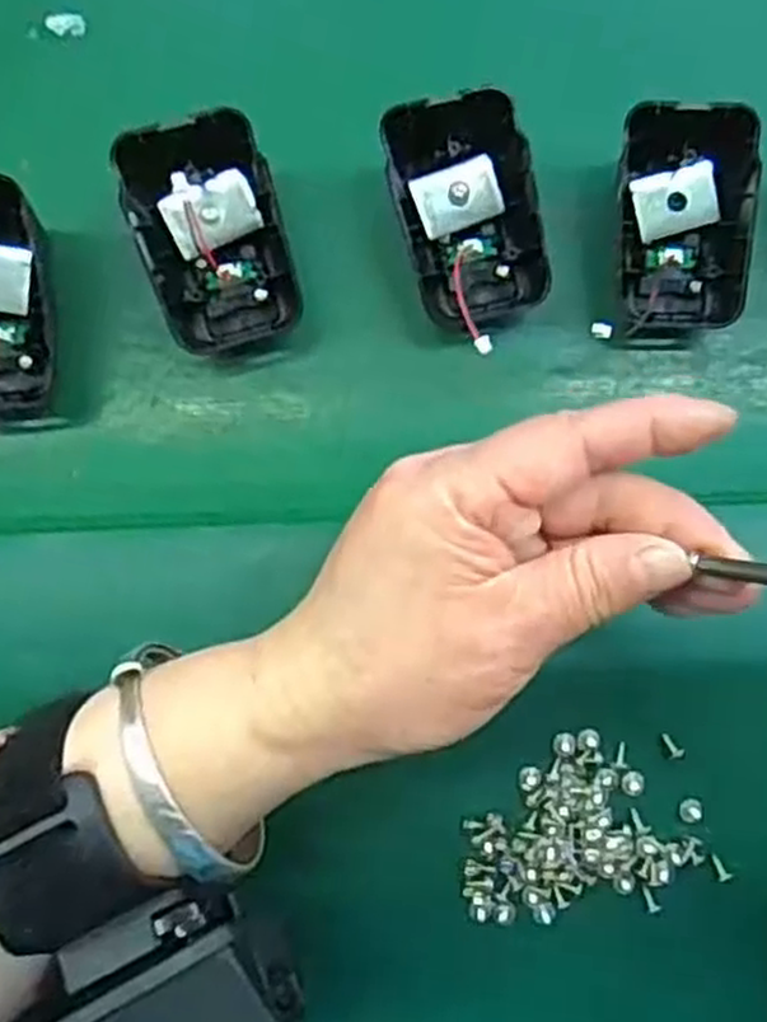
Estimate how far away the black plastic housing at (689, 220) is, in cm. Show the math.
Opposite edges: (689, 104), (685, 338)
Actual span ≈ 7.7 cm
Span in pixels = √((689 − 685)² + (338 − 104)²) = 234 px
Focal length ≈ 930 px
Depth = focal length × actual span ÷ span in pixels = 930 × 7.7 ÷ 234 = 30.6 cm
